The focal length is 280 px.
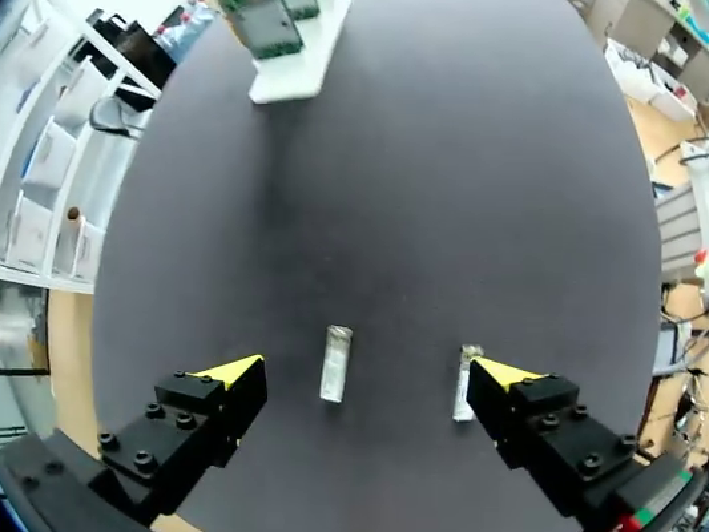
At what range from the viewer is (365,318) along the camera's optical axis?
19.8 cm

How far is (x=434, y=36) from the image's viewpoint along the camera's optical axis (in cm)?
23.5

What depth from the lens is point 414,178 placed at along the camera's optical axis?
209mm

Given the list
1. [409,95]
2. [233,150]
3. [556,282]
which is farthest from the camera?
[233,150]

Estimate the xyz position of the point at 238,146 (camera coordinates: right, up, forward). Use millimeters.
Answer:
(-119, 120, 250)

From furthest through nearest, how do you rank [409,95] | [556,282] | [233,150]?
[233,150] > [409,95] > [556,282]

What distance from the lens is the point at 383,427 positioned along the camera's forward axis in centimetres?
18.0

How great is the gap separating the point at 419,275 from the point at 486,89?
0.650 ft

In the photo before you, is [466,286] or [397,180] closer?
[466,286]

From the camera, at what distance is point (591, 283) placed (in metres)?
0.166

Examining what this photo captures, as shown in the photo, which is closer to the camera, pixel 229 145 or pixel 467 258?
pixel 467 258

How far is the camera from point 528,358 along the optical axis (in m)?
0.168

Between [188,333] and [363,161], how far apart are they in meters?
0.221

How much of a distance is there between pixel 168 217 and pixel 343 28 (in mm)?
312

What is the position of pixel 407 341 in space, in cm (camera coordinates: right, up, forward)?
(3.7, -5.3, 18.9)

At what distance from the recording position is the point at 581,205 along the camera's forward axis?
17.8 centimetres

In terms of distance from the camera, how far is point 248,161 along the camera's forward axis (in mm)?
243

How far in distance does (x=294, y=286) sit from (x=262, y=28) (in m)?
0.244

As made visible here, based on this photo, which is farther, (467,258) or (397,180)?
(397,180)

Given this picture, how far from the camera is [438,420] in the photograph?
17.3cm

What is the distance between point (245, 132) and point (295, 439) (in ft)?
0.955

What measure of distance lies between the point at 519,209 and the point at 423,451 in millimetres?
200

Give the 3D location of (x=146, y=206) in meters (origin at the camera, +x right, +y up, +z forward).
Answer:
(-0.251, 0.069, 0.264)
